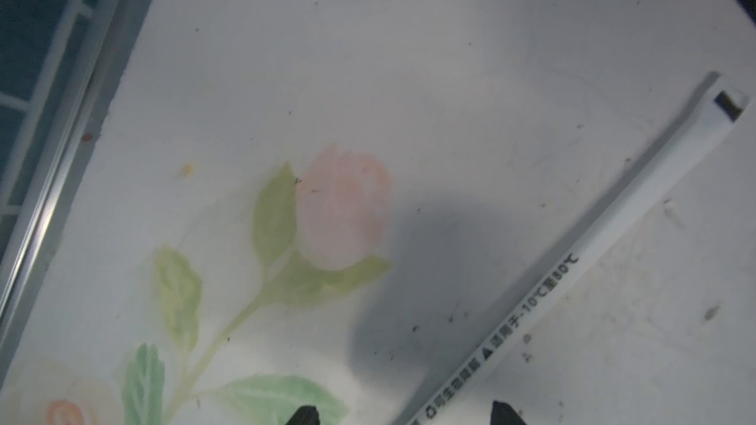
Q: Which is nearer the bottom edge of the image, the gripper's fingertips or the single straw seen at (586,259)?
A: the gripper's fingertips
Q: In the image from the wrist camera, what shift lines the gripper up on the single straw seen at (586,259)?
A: 66 millimetres to the right / 33 millimetres up
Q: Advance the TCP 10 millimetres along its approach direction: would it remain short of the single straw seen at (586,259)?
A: yes
